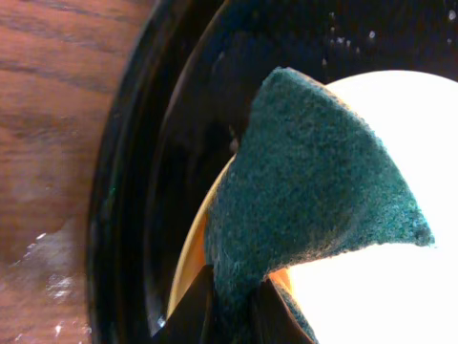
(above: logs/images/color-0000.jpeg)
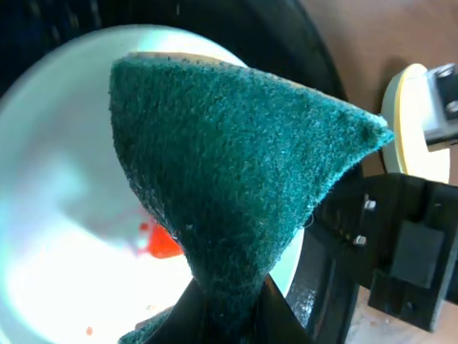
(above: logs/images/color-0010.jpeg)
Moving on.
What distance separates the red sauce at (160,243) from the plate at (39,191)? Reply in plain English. My estimate is 0.066 meters.
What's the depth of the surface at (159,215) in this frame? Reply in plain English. Around 0.077 meters.
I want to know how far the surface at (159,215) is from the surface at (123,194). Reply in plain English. About 0.091 meters, straight-line.
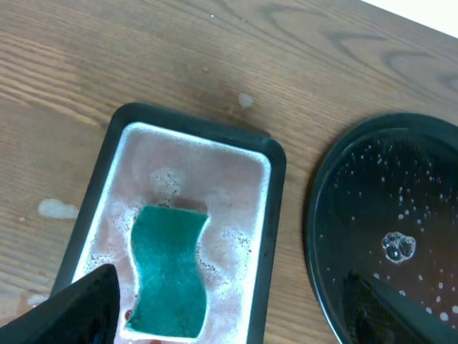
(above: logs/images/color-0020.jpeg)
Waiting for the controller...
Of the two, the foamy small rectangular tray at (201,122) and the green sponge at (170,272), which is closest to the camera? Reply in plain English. The closer one is the green sponge.
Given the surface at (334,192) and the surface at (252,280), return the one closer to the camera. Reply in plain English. I'd say the surface at (252,280).
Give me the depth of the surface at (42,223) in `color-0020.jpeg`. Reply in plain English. Depth: 0.304 meters.
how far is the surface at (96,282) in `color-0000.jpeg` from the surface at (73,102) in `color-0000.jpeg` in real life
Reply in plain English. ~0.065 meters
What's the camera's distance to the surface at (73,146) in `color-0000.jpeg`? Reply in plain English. Approximately 0.111 meters.
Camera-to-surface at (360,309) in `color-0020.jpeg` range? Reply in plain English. Close to 0.085 meters.
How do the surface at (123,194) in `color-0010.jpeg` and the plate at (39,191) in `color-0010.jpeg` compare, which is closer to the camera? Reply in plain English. That's the plate at (39,191) in `color-0010.jpeg`.
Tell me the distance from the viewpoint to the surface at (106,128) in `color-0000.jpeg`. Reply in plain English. 0.113 meters.
